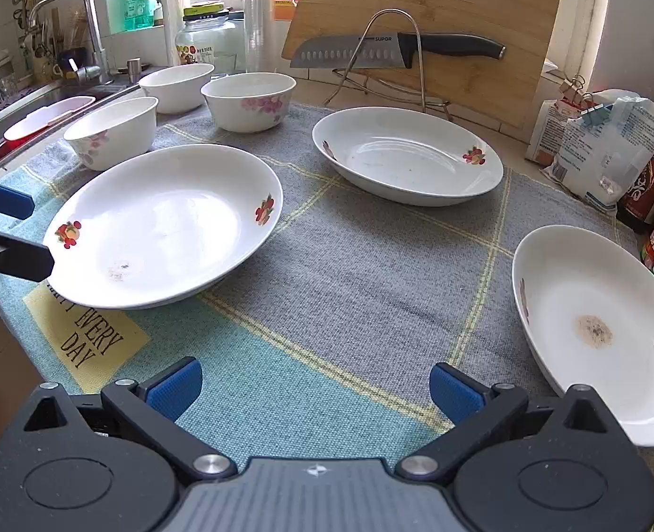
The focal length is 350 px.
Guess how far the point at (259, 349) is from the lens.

0.185 m

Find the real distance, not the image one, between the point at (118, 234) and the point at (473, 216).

0.290 m

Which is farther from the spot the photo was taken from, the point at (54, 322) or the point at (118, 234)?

the point at (118, 234)

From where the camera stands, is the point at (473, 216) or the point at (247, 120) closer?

the point at (473, 216)

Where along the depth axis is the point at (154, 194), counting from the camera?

0.270 m

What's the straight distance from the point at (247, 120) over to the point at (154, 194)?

0.137 m

